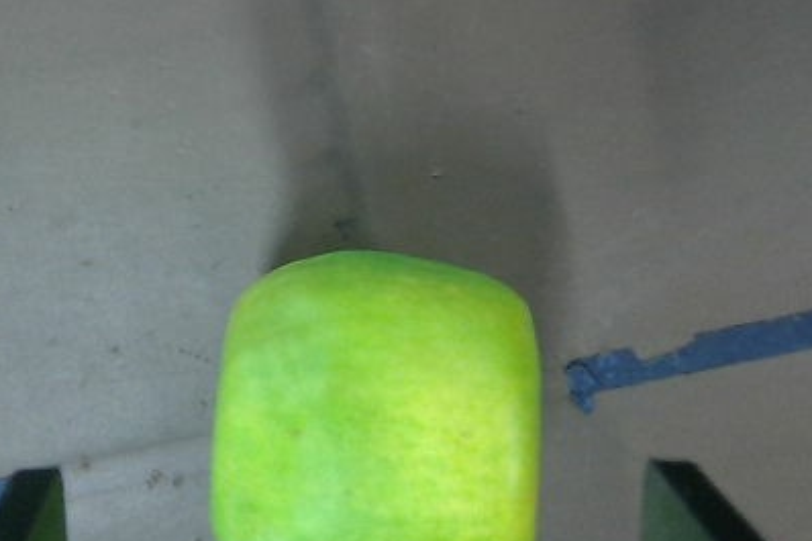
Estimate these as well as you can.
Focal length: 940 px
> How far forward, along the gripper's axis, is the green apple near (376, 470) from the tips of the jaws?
Estimated 1.8 cm.
